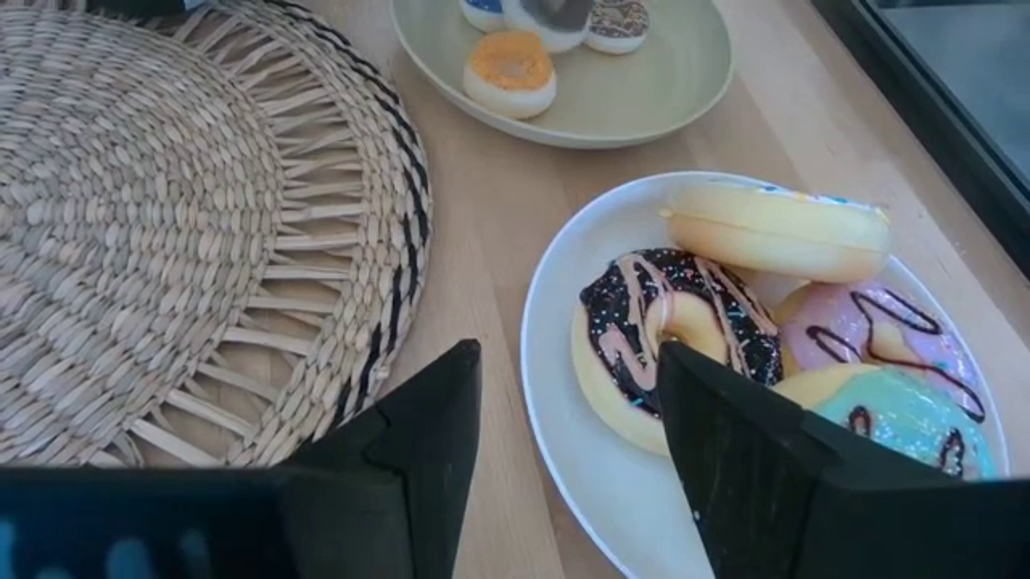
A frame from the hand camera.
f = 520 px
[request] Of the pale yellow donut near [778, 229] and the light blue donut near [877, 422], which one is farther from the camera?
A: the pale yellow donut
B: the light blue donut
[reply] A
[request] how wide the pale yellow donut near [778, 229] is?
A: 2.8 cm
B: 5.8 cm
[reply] A
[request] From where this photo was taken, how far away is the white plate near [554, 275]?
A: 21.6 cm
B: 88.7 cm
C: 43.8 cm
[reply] A
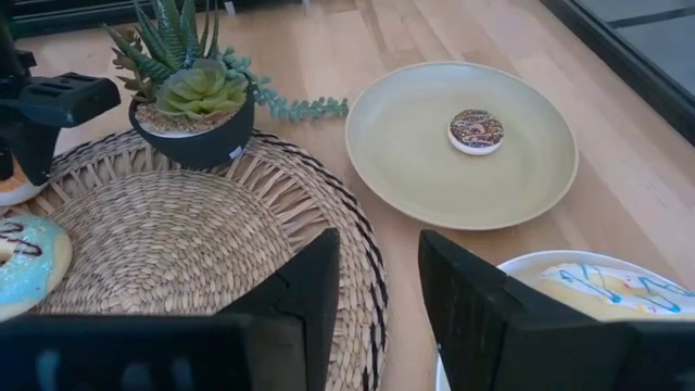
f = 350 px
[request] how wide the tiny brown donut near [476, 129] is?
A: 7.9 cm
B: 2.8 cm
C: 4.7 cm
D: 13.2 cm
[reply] C
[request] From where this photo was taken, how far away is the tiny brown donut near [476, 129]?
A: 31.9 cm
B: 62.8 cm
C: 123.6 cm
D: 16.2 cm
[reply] A
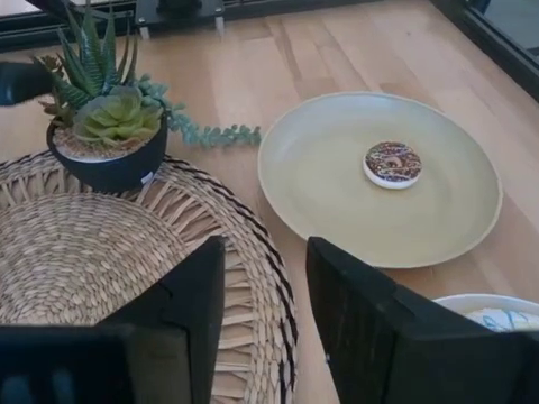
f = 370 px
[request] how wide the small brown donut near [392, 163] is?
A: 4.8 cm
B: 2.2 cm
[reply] A
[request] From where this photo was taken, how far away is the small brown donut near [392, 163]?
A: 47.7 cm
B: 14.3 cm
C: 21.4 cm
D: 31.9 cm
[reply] D
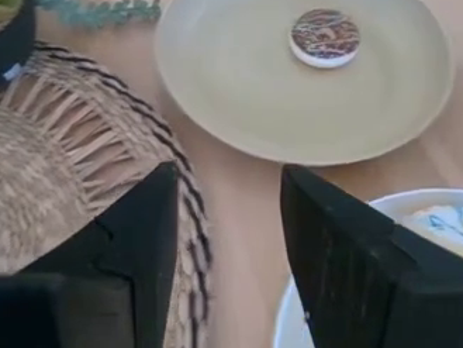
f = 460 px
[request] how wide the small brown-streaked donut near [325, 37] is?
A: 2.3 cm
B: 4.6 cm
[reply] B
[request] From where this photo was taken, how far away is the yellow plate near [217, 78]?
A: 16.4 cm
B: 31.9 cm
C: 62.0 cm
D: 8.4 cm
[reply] B
